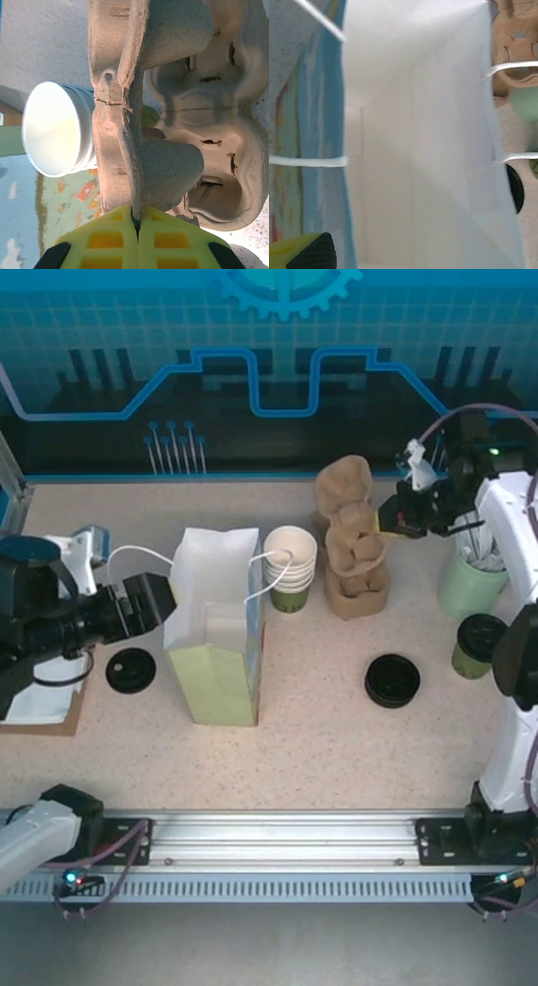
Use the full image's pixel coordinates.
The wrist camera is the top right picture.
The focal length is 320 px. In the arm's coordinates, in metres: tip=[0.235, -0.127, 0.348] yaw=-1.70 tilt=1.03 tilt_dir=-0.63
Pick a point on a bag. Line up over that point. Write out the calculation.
Bag: at (425, 140)
Spot straight below the gripper: (354, 252)
Gap right in the picture ≈ 0.098 m
Gap up in the picture ≈ 0.102 m
Picture right, in the arm's axes = (cos(yaw), sin(yaw)) = (cos(-1.70), sin(-1.70)) = (-0.129, -0.992)
Picture up, in the arm's axes = (-sin(yaw), cos(yaw)) = (0.992, -0.129)
Move = gap right * picture right + gap up * picture up = 0.098 * (-0.129, -0.992) + 0.102 * (0.992, -0.129) = (0.089, -0.110) m
New position = tip + move = (0.235, -0.127) + (0.089, -0.110) = (0.324, -0.237) m
Distance to move = sqrt(0.089^2 + (-0.110)^2) = 0.141 m
Lined up already (within 0.02 m)? 0.141 >= 0.02, so no
